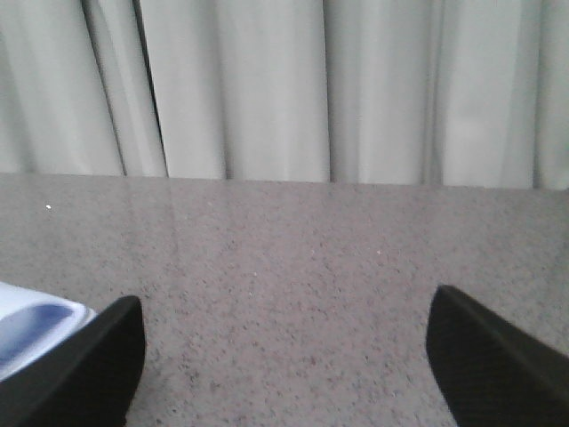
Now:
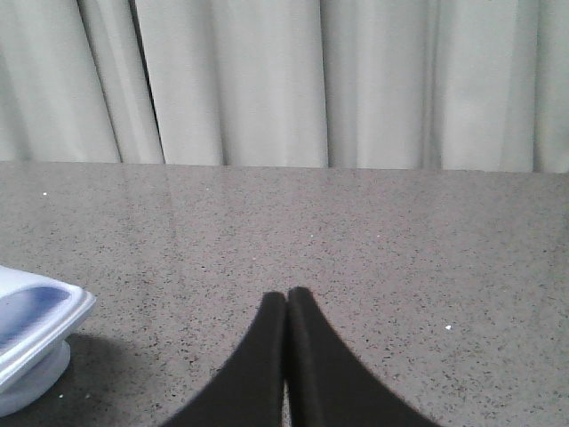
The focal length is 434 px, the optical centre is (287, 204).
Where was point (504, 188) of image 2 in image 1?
[504, 204]
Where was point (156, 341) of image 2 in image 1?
[158, 356]
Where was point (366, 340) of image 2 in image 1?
[366, 357]
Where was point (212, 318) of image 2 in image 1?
[213, 333]
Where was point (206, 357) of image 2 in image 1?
[207, 372]
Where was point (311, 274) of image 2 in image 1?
[312, 290]
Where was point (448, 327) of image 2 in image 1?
hidden
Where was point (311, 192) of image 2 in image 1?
[312, 207]
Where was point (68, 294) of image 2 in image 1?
[71, 312]
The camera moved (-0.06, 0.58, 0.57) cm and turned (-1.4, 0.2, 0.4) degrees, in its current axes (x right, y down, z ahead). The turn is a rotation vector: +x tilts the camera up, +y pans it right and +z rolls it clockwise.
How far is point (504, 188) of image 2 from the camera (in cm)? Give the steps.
In image 1: (504, 204)
Lens distortion: small
Without the rotation = (504, 204) rotated by (1.4, -0.2, -0.4) degrees = (502, 192)
Parallax in y = 192 - 188 = 4 px, too small to triangulate
Estimated depth ~ 57.7 cm
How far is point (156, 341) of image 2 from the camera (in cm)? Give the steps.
In image 1: (158, 356)
Lens distortion: small
Without the rotation = (158, 356) rotated by (1.4, -0.2, -0.4) degrees = (158, 345)
Parallax in y = 345 - 341 = 4 px, too small to triangulate
Estimated depth ~ 35.0 cm
